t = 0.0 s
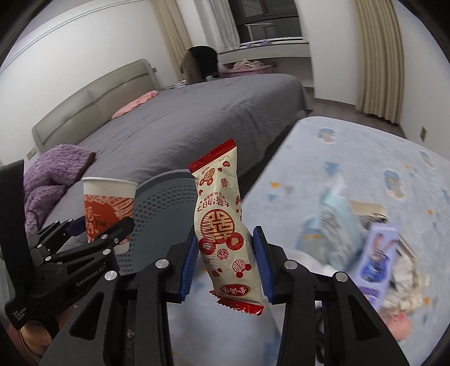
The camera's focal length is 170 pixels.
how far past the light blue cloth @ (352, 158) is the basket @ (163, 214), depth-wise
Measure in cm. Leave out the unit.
13.1
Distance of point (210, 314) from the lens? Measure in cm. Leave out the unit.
16.8
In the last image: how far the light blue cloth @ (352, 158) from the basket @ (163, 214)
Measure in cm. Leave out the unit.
46.7
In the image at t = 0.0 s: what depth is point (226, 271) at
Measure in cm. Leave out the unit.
10.1
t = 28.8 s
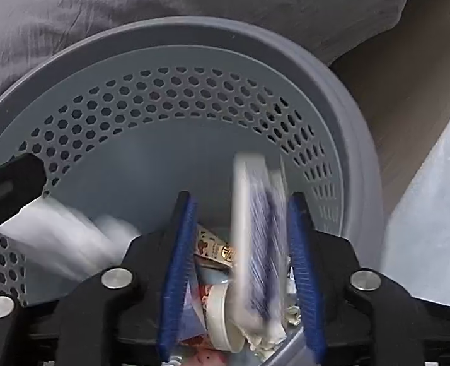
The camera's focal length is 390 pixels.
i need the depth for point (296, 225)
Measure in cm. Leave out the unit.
11.1
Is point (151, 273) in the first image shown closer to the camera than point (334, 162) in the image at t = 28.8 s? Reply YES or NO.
YES
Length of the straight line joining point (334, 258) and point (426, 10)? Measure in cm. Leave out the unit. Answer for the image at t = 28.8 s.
108.5
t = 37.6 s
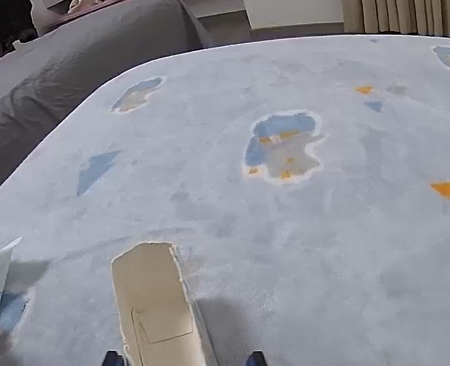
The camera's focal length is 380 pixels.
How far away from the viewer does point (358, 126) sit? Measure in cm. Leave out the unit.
25.1
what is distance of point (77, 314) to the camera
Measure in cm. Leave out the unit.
17.5
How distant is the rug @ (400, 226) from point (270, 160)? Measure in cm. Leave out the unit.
9.5
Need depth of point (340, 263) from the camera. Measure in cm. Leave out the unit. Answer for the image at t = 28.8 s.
9.1
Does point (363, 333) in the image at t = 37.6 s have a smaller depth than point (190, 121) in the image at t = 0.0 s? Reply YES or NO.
YES
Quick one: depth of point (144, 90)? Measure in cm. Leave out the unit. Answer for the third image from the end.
188.1
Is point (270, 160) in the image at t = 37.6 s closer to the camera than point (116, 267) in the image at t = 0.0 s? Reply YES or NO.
NO
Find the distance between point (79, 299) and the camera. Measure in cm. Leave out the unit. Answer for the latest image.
18.4
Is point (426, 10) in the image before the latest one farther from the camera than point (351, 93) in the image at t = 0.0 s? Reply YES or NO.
NO
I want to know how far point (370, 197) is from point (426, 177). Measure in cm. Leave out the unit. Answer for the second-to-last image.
4.6
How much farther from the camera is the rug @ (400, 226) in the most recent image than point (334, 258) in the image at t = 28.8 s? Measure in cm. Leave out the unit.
8.0
